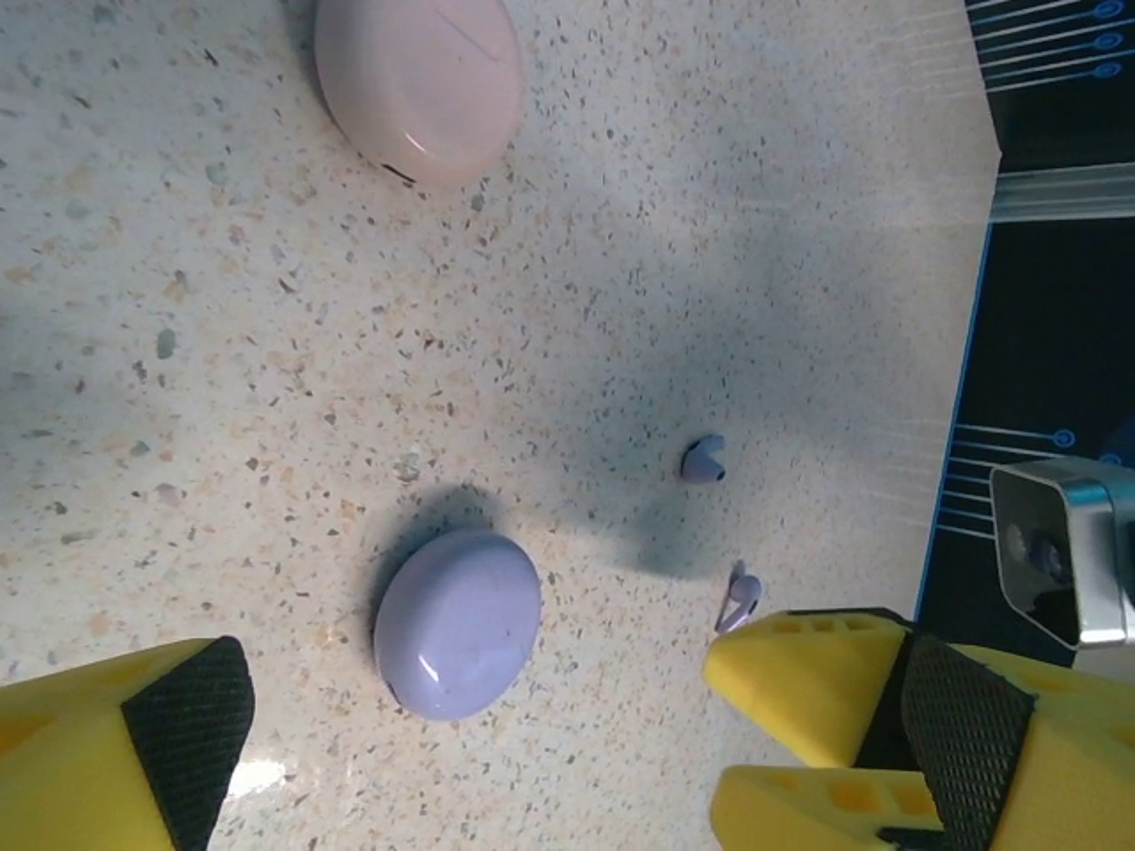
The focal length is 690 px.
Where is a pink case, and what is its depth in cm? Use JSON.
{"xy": [419, 80], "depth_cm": 13.9}
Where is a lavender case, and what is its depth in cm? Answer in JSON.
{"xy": [458, 623], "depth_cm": 16.8}
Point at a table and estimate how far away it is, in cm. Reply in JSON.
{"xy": [213, 355], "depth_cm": 13.5}
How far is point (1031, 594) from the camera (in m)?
0.181
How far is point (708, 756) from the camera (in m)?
0.339
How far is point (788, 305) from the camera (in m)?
0.342
